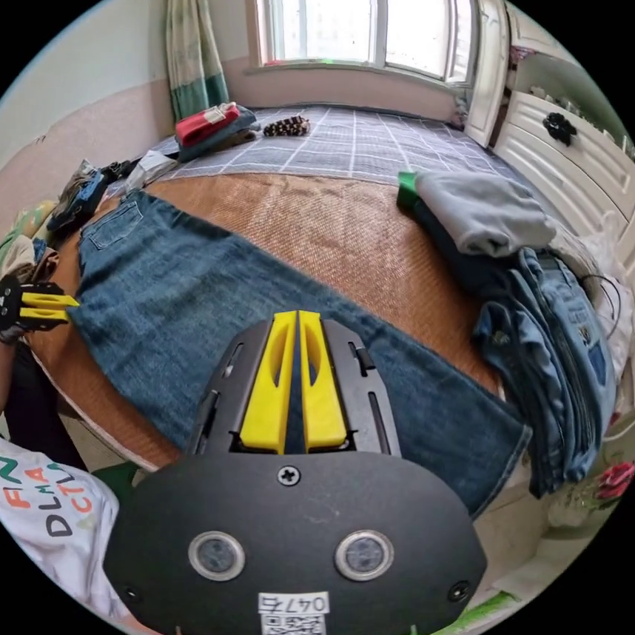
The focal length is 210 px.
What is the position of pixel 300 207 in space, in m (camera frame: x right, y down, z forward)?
(-0.038, -0.270, 0.474)

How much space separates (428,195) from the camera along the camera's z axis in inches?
14.74

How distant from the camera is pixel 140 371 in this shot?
240mm

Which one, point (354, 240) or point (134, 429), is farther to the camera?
point (354, 240)

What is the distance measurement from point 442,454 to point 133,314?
52.5 cm

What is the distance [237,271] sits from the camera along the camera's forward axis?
0.34 m

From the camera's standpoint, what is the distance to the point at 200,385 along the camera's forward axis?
0.25 meters

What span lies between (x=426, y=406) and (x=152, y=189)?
3.462 ft

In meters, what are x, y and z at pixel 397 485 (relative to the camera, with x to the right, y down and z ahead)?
(0.022, 0.045, 0.043)

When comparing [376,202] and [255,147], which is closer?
[376,202]

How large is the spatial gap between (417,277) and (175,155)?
122.3cm

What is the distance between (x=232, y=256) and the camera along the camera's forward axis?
35.1 centimetres

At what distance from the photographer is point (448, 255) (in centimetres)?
37.2

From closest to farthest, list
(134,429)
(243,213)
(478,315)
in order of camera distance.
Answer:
(134,429) → (478,315) → (243,213)

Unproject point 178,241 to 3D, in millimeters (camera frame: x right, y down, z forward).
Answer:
(-301, -169, 379)

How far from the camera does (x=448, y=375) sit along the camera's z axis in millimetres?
258

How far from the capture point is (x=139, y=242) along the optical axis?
1.206 ft

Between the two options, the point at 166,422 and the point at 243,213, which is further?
the point at 243,213

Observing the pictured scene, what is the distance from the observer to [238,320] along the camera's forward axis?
29.7 cm

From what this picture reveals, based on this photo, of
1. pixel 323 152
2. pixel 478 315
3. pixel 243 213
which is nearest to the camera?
pixel 478 315

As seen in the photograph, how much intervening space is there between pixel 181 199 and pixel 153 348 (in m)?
0.52

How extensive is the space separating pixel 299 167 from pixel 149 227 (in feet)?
1.65

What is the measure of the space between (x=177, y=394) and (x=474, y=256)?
1.765ft
